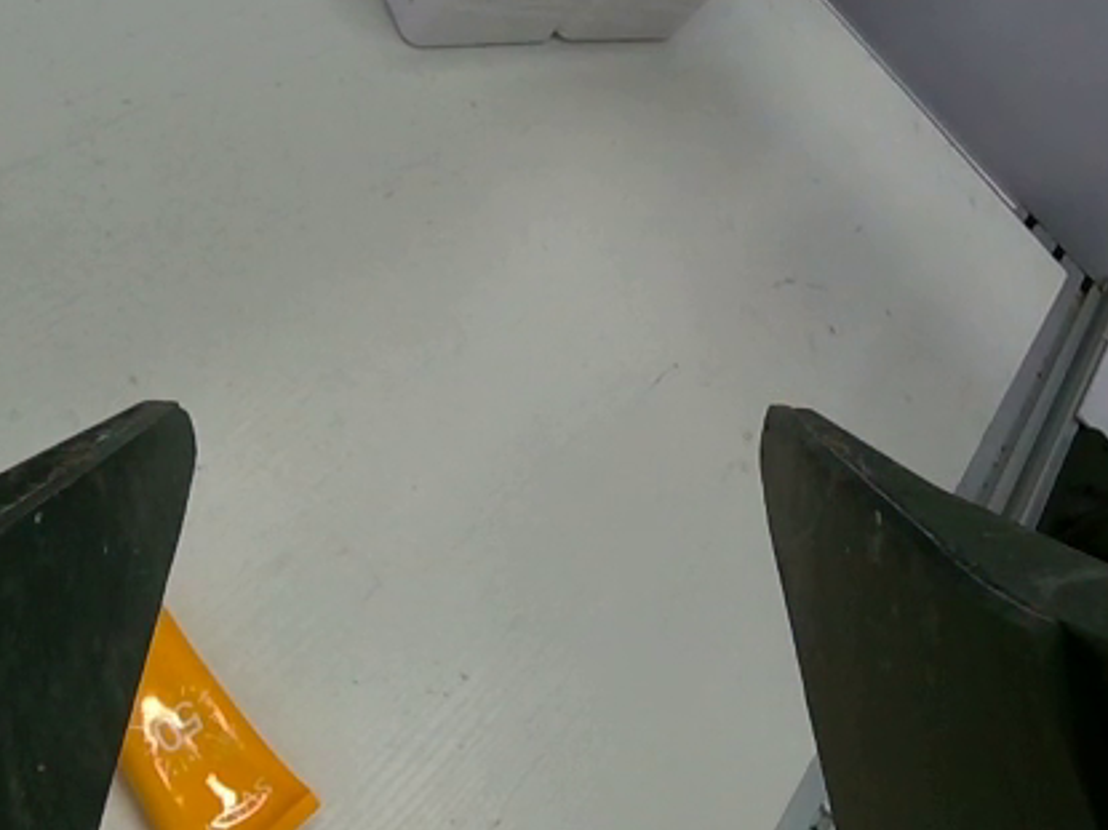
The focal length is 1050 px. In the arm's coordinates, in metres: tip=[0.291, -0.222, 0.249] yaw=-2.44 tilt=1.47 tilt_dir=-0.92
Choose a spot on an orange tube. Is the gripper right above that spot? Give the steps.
Orange tube: at (212, 783)
Spot straight below the gripper: (158, 715)
Gap right in the image: about 0.020 m
Gap up in the image: about -0.017 m
Image right, in the arm's axes = (cos(yaw), sin(yaw)) = (cos(-2.44), sin(-2.44)) = (-0.764, -0.645)
Image up, in the arm's axes = (-sin(yaw), cos(yaw)) = (0.645, -0.764)
Move = gap right * image right + gap up * image up = 0.020 * (-0.764, -0.645) + (-0.017) * (0.645, -0.764) = (-0.026, 0.000) m
New position = tip + move = (0.291, -0.222) + (-0.026, 0.000) = (0.265, -0.222) m
Distance to move = sqrt((-0.026)^2 + 0.000^2) = 0.026 m
Lined up (within 0.02 m)? 0.026 >= 0.02, so no
